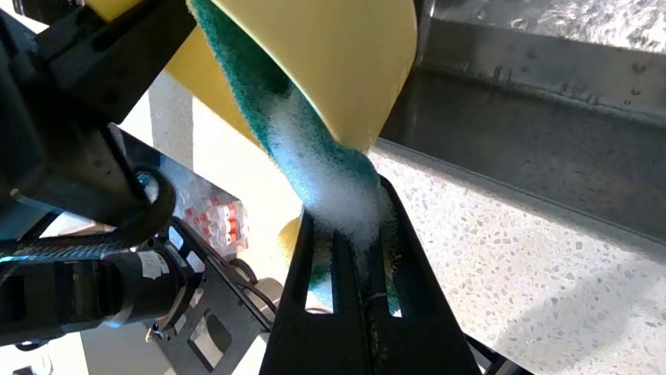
The spot at (207, 356) or the spot at (656, 52): which one is farther away from the camera? -> spot at (207, 356)
So how far away from us is the spot at (430, 117) in this picture (mm)? -> 354
Tell me the distance from the camera to the spot at (547, 205). Report lengths in mm. -> 238
How far from the camera would you say the spot at (481, 148) is (mm)? -> 302
